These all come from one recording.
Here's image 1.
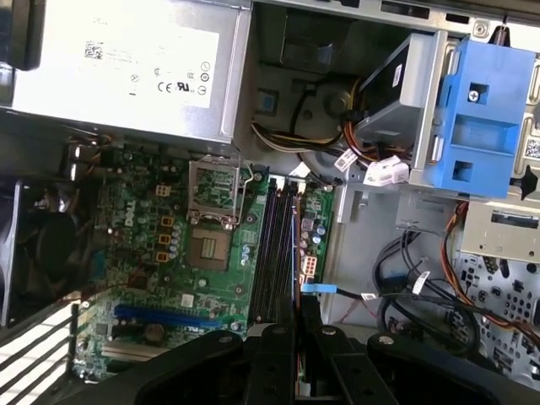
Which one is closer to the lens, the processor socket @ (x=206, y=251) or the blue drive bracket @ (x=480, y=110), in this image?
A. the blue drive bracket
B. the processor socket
A. the blue drive bracket
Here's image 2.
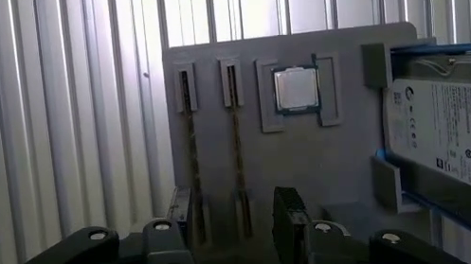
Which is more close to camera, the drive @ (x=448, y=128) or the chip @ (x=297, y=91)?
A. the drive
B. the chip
A. the drive
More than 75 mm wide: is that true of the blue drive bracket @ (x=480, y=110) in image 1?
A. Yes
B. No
B. No
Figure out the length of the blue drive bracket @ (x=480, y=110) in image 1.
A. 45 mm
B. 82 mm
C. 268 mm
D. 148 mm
B. 82 mm
